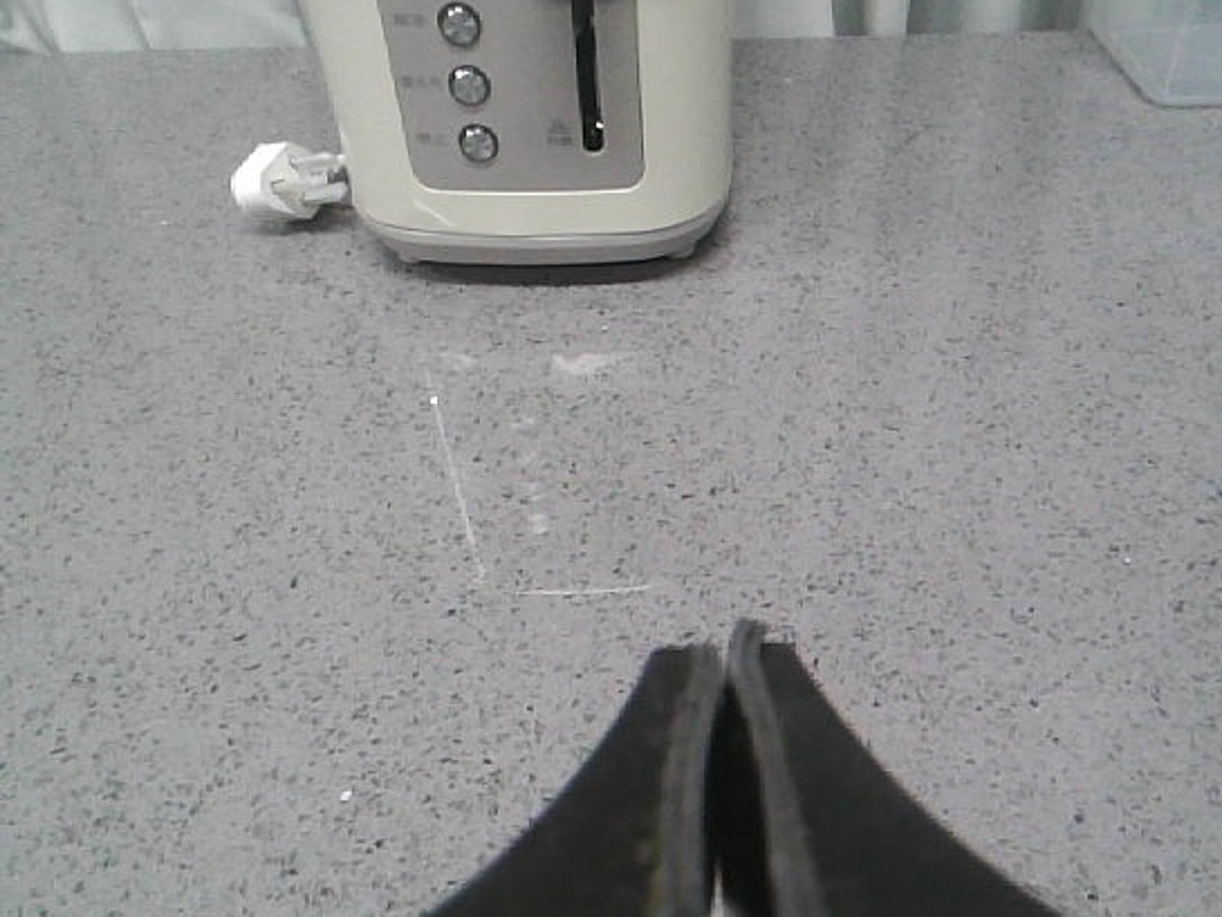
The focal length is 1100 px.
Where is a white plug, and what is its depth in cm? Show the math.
Location: (279, 182)
Edges: (290, 142), (290, 220)
Apparent size = 220 - 142 = 78 px
Actual size ≈ 3.2 cm
Distance from the camera = focal length * actual size / apparent size = 1100 * 3.2 / 78 = 45.1 cm
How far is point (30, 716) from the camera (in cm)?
28.9
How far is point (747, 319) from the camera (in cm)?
42.3
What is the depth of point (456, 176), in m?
0.402
